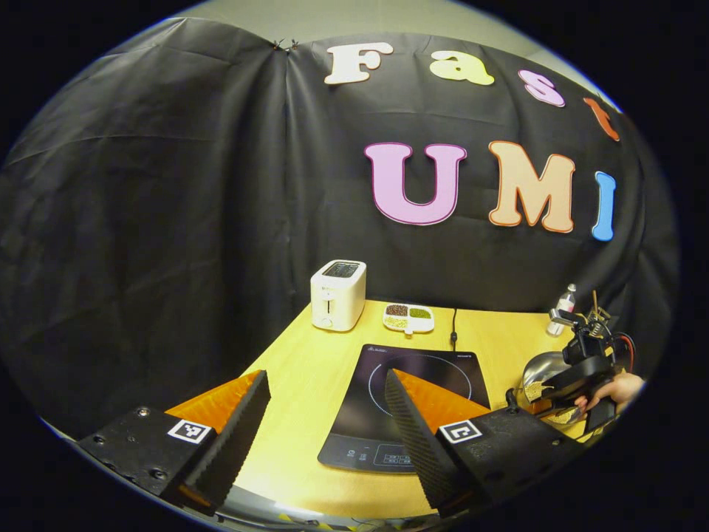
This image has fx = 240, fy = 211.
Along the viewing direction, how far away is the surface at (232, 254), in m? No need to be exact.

0.74 meters.

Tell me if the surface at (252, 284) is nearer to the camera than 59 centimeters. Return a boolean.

False

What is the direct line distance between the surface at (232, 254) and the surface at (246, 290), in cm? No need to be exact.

18 centimeters.

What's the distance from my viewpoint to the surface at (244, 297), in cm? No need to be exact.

83 centimeters.

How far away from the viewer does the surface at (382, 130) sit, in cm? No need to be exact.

67 centimeters.

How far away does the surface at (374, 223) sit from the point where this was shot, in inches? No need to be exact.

30 inches.

